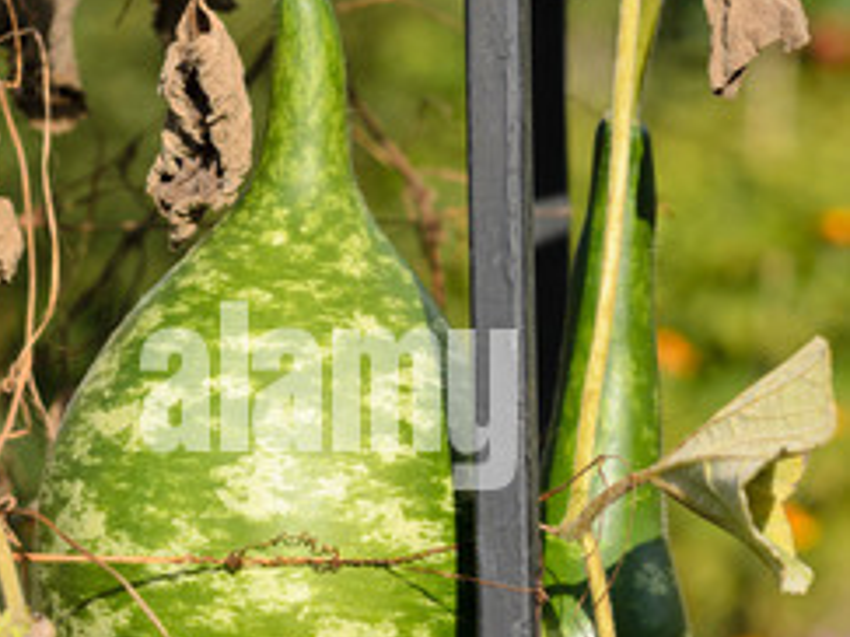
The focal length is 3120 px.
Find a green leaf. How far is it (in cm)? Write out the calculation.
Position in the image: (757, 460)
Opposite edges: (729, 530), (813, 341)
Span in the image = √((813 - 729)² + (530 - 341)²) = 207 px
Actual span ≈ 6.5 cm
Depth = focal length · actual span / span in the image = 3120 · 6.5 / 207 = 98.0 cm
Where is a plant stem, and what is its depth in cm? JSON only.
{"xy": [617, 194], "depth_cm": 108.5}
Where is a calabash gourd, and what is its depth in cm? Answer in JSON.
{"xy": [271, 509], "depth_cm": 103.4}
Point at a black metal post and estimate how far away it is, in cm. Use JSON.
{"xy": [505, 313], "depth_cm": 101.3}
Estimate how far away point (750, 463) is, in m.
0.980
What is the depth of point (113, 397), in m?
1.076
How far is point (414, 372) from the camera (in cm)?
106.3
